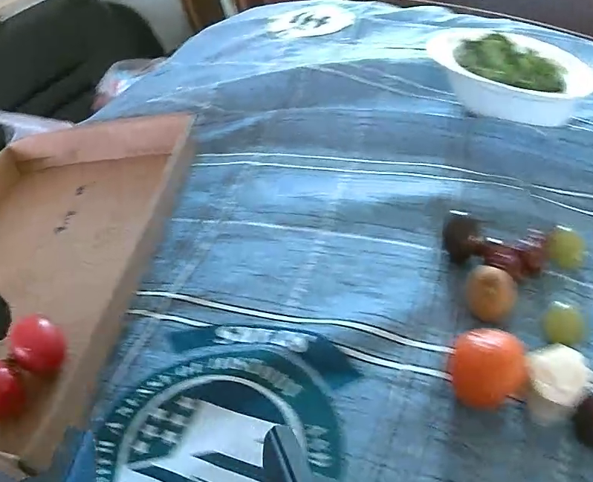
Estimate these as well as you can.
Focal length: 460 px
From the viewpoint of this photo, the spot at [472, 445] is 17.4 centimeters away.
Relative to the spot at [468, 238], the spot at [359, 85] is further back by 17.8 centimeters.
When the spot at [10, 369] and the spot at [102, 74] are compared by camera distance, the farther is the spot at [102, 74].
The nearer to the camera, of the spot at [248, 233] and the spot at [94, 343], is the spot at [94, 343].
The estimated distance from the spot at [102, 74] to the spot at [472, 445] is 128.1 centimeters.
